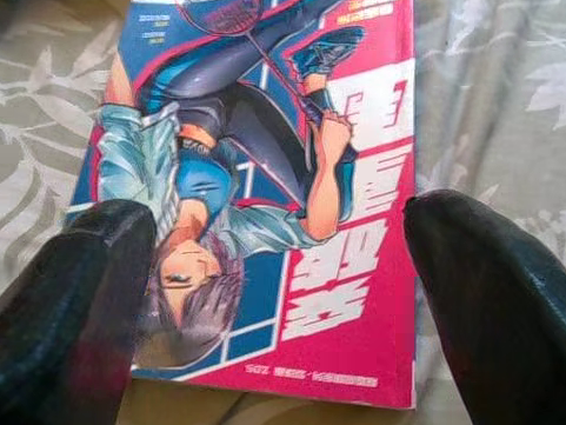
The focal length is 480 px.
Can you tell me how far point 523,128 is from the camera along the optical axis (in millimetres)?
192

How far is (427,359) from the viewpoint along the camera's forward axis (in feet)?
0.522

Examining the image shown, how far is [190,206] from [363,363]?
8.5 centimetres

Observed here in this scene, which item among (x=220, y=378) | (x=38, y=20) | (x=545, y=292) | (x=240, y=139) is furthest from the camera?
(x=38, y=20)

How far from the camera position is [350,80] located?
201mm

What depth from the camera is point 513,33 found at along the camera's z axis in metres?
0.213

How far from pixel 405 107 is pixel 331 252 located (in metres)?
0.070

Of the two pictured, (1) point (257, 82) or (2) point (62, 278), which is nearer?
(2) point (62, 278)

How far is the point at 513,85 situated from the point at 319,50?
0.085 meters

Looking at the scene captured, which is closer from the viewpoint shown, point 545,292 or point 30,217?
point 545,292

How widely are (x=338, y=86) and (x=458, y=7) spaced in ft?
0.248

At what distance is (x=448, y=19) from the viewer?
218 mm

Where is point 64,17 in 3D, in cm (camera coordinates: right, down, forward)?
(-11.3, -10.0, 24.1)

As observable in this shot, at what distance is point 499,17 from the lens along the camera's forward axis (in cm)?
21.7

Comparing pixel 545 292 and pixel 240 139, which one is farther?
pixel 240 139

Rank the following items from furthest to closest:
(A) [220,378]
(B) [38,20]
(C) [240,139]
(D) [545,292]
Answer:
(B) [38,20] > (C) [240,139] > (A) [220,378] > (D) [545,292]

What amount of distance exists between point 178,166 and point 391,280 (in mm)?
94

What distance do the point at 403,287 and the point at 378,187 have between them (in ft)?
0.129

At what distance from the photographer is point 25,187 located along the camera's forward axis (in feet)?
0.654

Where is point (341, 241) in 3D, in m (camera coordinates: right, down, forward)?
(0.021, 0.011, 0.172)

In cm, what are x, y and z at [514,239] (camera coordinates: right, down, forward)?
(3.5, 0.4, 7.1)

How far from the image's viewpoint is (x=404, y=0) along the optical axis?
0.217 m

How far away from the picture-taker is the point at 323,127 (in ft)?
0.632
